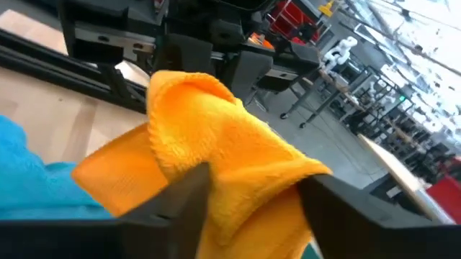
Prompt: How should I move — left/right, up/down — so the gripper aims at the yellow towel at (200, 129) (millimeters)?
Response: Just 25 mm to the left and 19 mm up.

